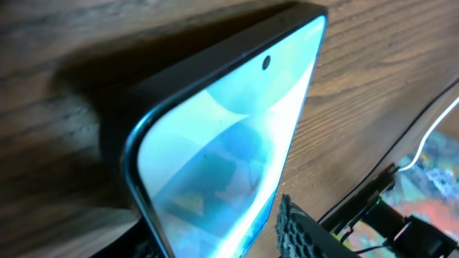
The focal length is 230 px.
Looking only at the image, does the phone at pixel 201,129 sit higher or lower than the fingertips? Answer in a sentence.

In the image, the phone at pixel 201,129 appears higher than the fingertips.

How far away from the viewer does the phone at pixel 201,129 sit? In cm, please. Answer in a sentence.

It's roughly 5.5 cm from the lens.

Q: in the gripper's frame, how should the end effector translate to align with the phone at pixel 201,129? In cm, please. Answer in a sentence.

Shift it 0.6 cm to the left and 4.8 cm up.

